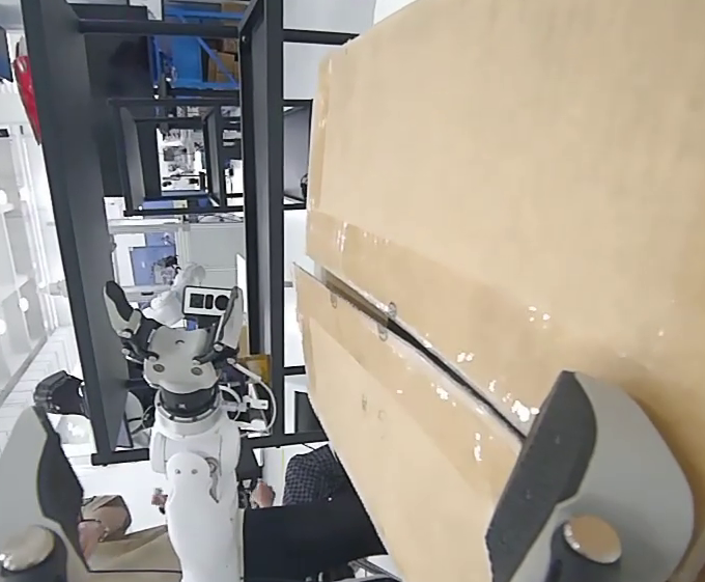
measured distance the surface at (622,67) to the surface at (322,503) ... 42.1 inches
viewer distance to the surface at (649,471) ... 3.1 inches
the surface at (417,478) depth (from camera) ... 7.6 inches
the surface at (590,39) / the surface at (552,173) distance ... 1.1 inches
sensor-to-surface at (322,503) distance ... 40.8 inches
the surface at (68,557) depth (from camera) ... 2.8 inches
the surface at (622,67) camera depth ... 4.1 inches
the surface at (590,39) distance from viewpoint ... 4.4 inches
